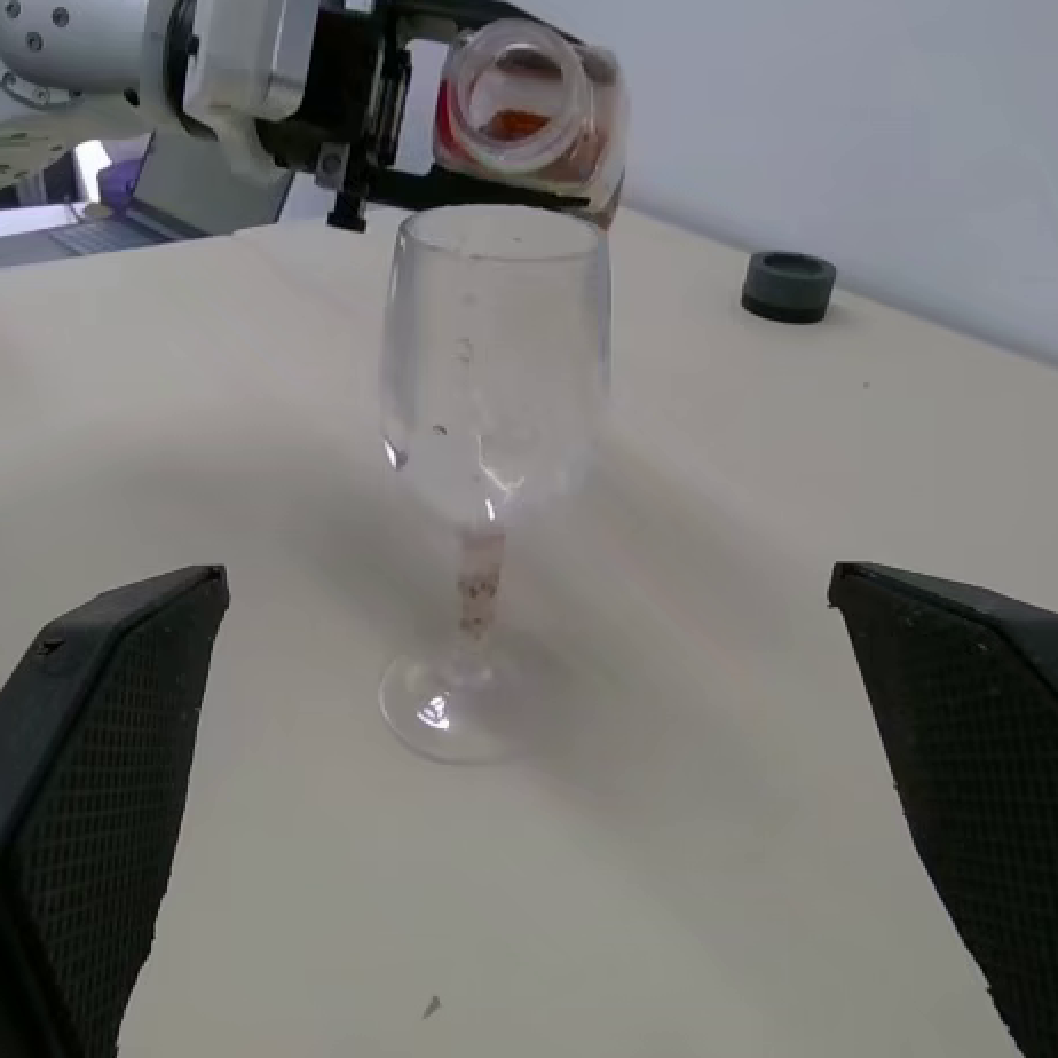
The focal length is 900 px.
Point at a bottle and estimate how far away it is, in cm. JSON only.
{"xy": [534, 106], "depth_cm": 26.8}
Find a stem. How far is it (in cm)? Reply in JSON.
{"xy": [479, 582], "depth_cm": 28.9}
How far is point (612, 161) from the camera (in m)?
0.285
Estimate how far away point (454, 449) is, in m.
0.248
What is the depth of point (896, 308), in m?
0.696
